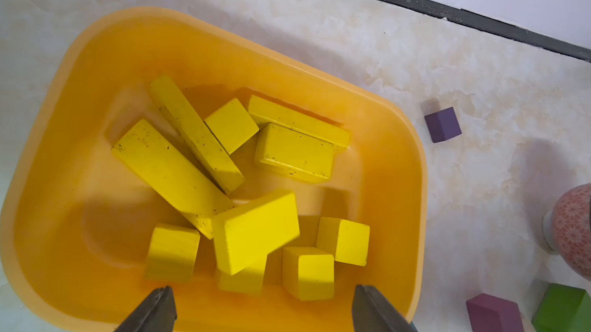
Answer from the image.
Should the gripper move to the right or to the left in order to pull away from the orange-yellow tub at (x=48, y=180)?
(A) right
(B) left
A

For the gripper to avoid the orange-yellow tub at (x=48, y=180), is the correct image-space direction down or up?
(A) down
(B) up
A

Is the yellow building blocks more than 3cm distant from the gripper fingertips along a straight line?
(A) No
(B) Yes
B

